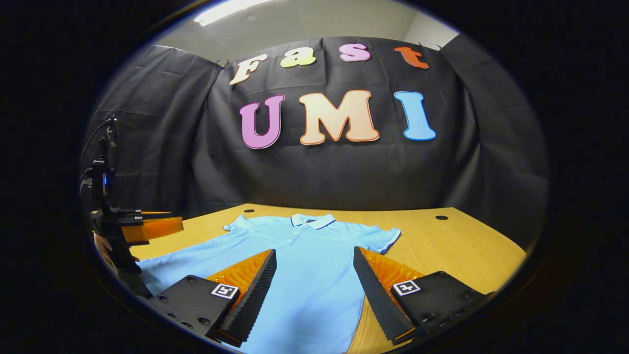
Tell me by how much the point at (x=385, y=132) is farther from the camera than the point at (x=262, y=263). -> approximately 20.0 in
Tell me by how much the point at (x=368, y=172) is farther from the camera than the point at (x=399, y=255). -> approximately 15.0 in
Tell me by how much the point at (x=238, y=183) is farther from the camera than the point at (x=370, y=103). -> approximately 8.1 in
Estimate the camera's range to the point at (x=284, y=88). -> approximately 28.1 in
Give an estimate of the distance between the point at (x=284, y=88) and the point at (x=262, y=263). -> approximately 35.5 in
